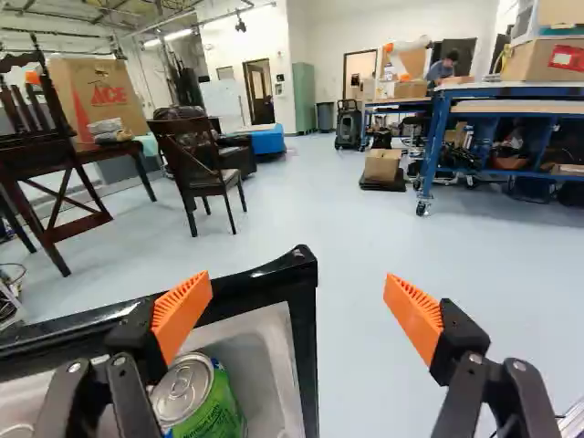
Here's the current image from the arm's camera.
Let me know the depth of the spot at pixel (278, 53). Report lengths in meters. 5.796
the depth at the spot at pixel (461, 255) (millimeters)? 1421
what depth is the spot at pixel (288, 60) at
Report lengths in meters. 5.788
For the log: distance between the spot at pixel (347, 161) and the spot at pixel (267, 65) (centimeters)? 461.7
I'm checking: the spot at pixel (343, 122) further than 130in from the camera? yes
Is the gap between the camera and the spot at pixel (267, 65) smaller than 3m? no
